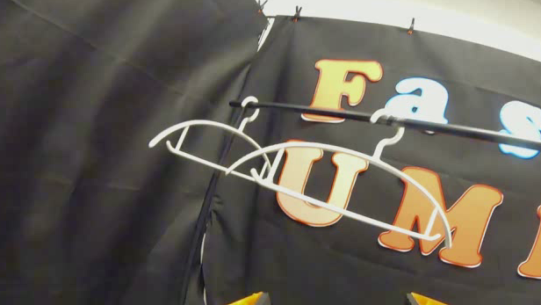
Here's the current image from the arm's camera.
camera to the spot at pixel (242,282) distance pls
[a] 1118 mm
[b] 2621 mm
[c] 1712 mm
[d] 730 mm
d

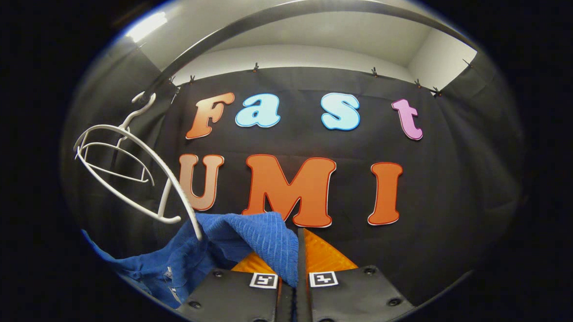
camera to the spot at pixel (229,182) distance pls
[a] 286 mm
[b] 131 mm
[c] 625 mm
c

